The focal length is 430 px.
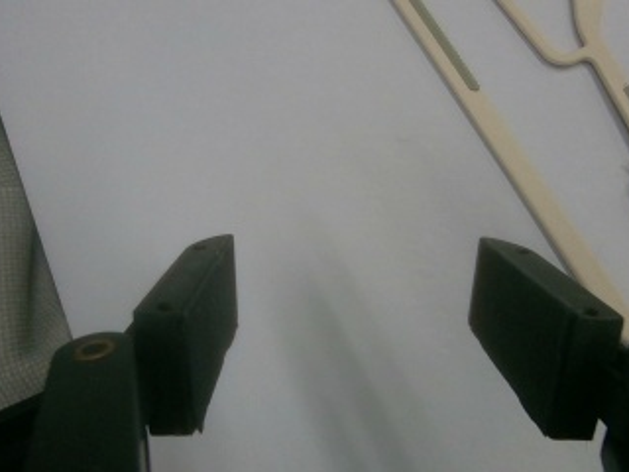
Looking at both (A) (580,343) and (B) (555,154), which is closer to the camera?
(A) (580,343)

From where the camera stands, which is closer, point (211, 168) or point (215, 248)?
point (215, 248)

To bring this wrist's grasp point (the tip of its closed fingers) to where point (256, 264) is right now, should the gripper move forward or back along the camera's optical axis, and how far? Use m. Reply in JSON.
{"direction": "forward", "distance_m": 0.058}

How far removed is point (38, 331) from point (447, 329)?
7.67 inches

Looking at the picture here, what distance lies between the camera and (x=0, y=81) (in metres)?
0.192

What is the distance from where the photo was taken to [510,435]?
153 millimetres

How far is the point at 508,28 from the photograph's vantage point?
0.225 meters

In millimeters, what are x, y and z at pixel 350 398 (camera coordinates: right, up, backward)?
(13, -59, -155)

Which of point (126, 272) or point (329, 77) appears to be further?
point (329, 77)

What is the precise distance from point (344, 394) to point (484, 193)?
105mm

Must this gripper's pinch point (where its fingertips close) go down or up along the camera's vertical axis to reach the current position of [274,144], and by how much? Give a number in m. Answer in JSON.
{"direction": "up", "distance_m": 0.047}

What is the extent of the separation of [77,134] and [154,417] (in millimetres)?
157

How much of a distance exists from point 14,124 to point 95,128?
0.034m

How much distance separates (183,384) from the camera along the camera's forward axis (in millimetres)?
69

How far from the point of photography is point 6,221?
21.4 centimetres

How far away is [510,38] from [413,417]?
0.639ft

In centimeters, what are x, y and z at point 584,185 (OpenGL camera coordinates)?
(12.3, 2.3, -19.3)

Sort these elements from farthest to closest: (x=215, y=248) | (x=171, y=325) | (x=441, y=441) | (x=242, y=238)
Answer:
(x=242, y=238), (x=441, y=441), (x=215, y=248), (x=171, y=325)

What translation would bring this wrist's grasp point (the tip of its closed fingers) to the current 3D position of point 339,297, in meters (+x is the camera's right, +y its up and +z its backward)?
(0.000, -0.018, -0.055)

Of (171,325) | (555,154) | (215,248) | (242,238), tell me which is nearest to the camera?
(171,325)

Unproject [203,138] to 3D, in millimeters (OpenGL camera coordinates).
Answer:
(-49, 43, -188)

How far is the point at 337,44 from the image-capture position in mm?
213

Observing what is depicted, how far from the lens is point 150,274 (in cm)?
16.6

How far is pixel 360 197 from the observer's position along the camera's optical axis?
18.4cm

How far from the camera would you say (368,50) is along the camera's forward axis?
213mm

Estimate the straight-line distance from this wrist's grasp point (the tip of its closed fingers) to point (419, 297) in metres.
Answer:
0.068

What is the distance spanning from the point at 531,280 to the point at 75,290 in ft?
0.510
